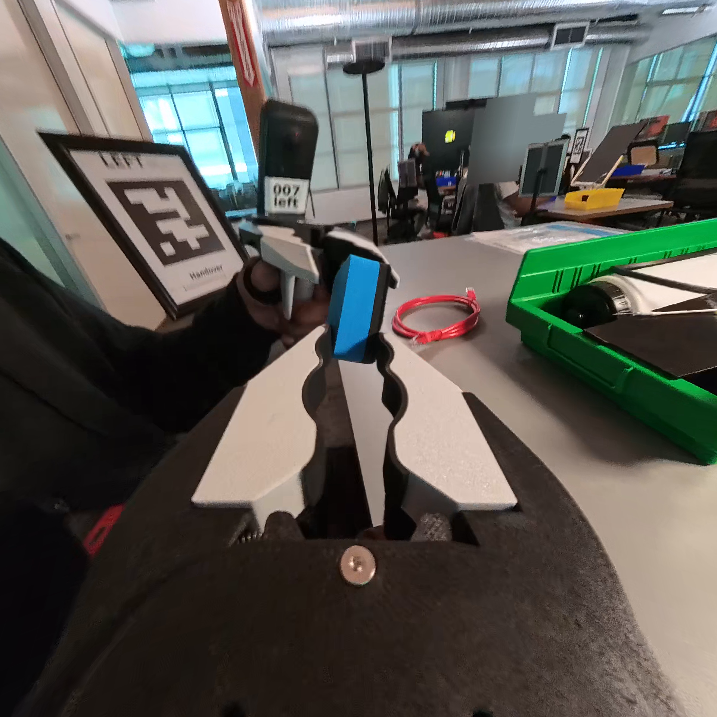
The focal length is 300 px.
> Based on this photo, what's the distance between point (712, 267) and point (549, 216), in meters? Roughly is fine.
They're about 2.37 meters apart.
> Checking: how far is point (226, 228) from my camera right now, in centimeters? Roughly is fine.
Looks like 67 centimeters.
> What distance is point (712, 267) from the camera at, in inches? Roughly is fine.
I'd say 12 inches.
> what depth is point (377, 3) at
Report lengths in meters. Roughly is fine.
I'd say 3.78 meters.
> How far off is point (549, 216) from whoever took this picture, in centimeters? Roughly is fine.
The depth is 219 centimeters.
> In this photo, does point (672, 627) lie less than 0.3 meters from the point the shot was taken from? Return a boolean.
True
